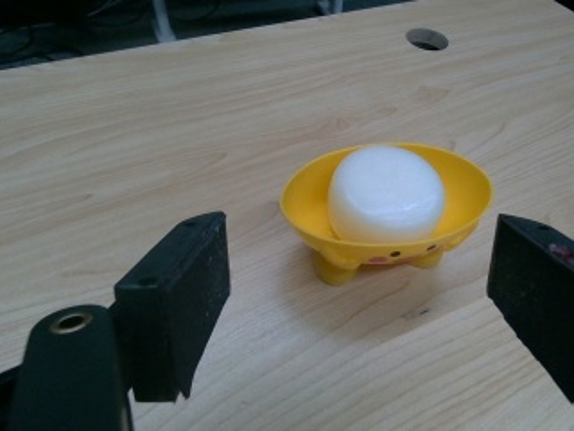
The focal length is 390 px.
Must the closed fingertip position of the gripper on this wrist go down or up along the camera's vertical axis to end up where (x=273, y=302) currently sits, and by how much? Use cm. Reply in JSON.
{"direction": "down", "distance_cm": 4.6}

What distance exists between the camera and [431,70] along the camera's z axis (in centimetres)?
39.6

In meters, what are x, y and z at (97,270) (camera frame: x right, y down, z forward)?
(-0.115, 0.033, 0.246)

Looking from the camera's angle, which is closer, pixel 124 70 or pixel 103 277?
pixel 103 277

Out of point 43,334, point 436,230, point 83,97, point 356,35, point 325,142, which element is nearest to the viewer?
point 43,334

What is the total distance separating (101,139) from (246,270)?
0.545 feet

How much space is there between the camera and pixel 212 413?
7.83 inches

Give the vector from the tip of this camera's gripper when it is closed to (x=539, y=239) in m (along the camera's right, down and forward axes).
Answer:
(0.034, -0.001, -0.033)

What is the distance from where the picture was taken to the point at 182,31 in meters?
1.49

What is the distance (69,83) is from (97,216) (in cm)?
15.9

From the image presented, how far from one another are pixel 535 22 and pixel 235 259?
1.664 feet

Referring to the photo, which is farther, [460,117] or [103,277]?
[460,117]

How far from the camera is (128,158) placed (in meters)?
0.30

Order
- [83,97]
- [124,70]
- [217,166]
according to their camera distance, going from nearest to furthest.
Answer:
[217,166]
[83,97]
[124,70]

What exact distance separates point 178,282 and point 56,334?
20 mm

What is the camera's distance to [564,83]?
393 millimetres

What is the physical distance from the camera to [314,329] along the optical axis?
226 millimetres

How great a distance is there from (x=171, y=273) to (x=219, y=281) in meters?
0.02

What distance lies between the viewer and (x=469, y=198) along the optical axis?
23.0 cm

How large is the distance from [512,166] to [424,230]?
0.553 feet

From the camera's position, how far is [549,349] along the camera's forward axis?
0.243 ft

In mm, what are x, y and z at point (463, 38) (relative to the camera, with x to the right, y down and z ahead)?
(210, -210, 442)

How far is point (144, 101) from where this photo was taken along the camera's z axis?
346 millimetres

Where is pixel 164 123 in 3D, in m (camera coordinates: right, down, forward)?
(-0.101, -0.076, 0.330)

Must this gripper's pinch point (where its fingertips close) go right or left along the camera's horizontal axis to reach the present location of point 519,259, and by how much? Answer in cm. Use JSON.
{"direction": "right", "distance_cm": 3.2}

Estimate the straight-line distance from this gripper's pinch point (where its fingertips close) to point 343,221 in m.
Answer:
0.10

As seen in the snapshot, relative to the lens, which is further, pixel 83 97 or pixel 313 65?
pixel 313 65
